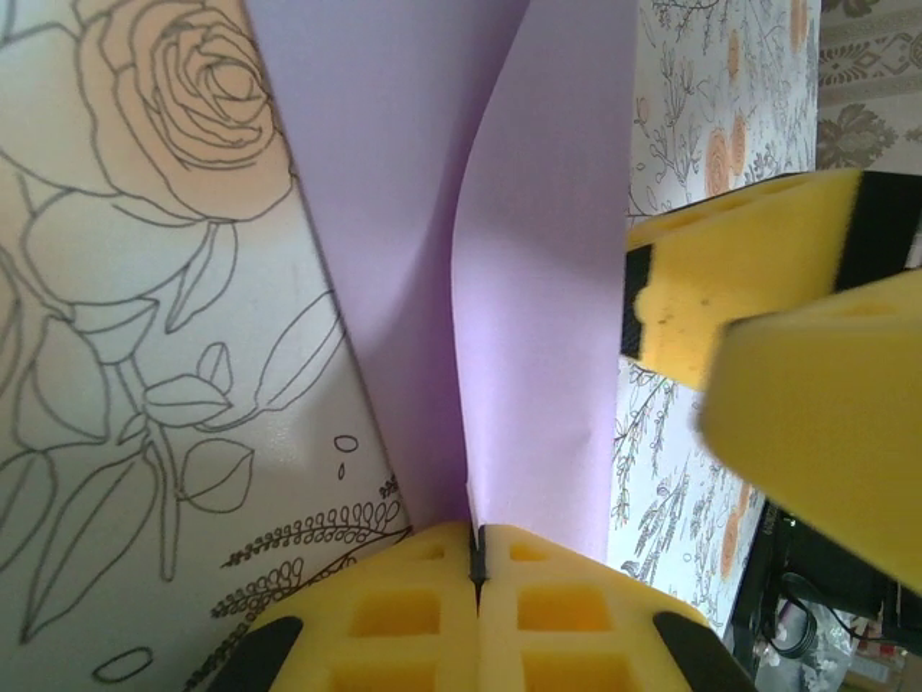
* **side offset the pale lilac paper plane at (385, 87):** Left by 1.3 cm.
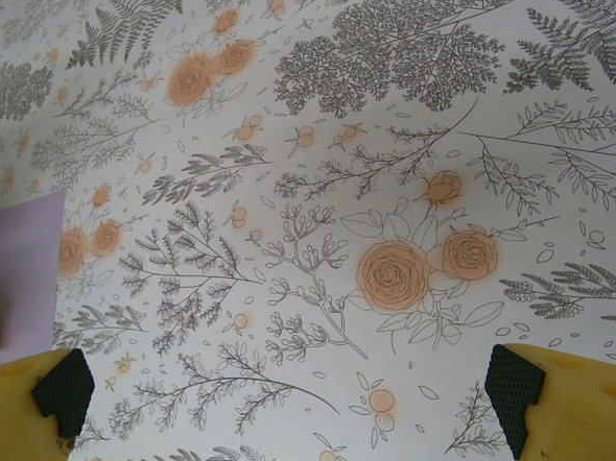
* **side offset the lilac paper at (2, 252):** Left by 25.6 cm.
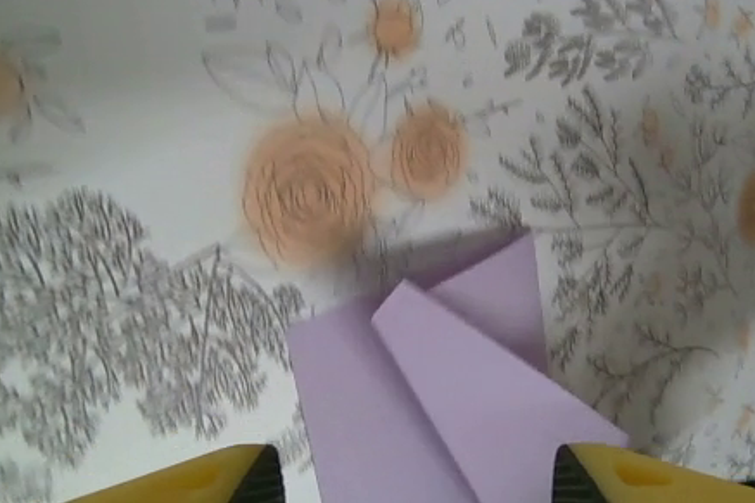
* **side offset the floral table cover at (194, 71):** Left by 5.2 cm.
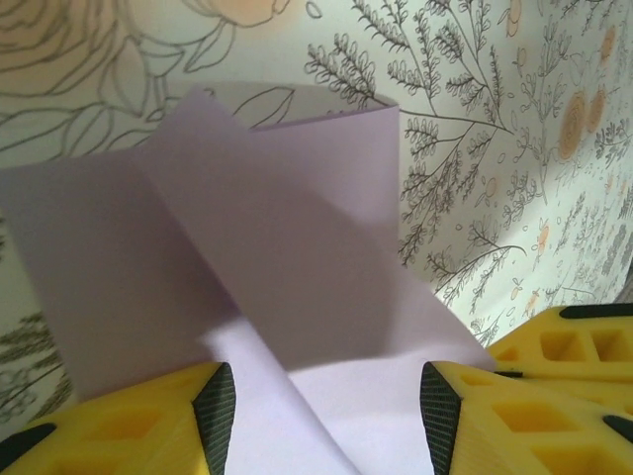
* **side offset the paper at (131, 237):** Left by 3.8 cm.
